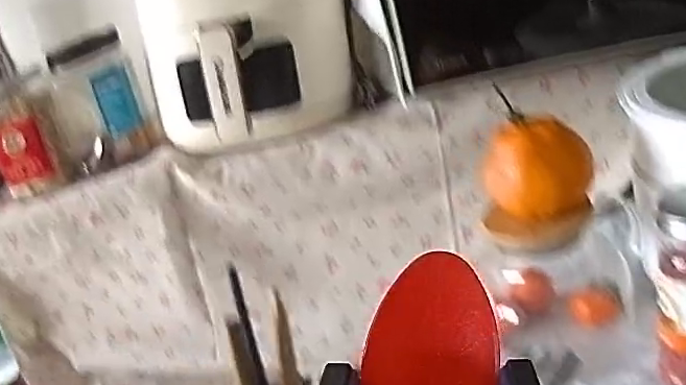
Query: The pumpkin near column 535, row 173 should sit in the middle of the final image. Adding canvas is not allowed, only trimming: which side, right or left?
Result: left
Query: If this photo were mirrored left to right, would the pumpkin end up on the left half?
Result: yes
